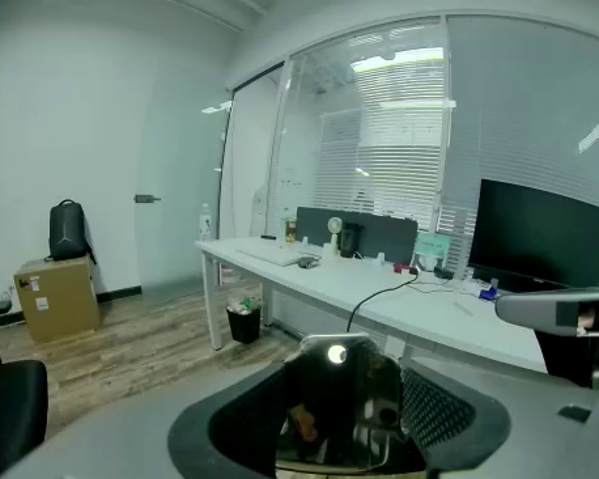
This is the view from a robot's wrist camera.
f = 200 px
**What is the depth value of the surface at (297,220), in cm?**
138.0 centimeters from the camera.

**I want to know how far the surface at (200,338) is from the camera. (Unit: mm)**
Looks like 1381 millimeters.

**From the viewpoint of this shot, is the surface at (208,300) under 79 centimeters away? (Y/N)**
N

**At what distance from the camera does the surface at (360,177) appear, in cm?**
It's about 113.8 centimeters away.

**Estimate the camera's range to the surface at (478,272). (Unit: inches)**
About 26.0 inches from the camera.

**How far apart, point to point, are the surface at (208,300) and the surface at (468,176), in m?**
About 1.613 meters apart.

